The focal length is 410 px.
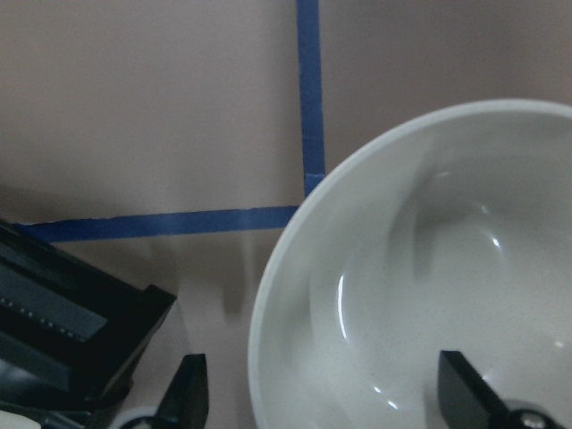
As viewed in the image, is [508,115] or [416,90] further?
[416,90]

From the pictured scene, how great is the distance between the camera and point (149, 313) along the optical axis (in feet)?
0.580

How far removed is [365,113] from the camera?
0.594 ft

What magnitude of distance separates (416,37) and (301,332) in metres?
0.136

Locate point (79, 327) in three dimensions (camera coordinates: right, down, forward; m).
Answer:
(-0.081, 0.043, 0.161)

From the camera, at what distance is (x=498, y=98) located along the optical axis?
18.2 cm

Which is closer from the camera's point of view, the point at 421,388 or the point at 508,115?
the point at 508,115

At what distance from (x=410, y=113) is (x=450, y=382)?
0.110m

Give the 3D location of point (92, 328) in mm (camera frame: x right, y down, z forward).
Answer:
(-77, 44, 163)

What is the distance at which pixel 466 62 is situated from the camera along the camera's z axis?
180 millimetres

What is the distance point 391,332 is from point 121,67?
0.167 m

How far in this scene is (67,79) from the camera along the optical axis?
0.583 feet

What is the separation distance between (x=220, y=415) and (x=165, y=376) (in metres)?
0.032

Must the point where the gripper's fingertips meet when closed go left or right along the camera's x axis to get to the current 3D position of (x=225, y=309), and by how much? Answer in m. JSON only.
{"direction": "left", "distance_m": 0.041}

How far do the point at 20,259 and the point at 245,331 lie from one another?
0.320 ft

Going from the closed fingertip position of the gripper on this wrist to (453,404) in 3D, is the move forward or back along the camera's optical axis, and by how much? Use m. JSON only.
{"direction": "back", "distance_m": 0.026}

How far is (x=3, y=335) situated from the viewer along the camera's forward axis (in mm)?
151

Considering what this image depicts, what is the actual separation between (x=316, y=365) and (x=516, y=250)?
102 millimetres

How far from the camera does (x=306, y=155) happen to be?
18.3 centimetres

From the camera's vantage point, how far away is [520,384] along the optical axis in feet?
0.629

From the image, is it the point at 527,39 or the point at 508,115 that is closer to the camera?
the point at 508,115

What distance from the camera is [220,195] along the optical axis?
7.24 inches

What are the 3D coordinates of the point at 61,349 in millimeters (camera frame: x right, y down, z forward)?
(-85, 50, 155)

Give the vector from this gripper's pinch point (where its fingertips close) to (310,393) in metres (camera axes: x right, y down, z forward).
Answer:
(-0.003, 0.014, 0.007)

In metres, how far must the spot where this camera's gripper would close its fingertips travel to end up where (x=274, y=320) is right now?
0.024
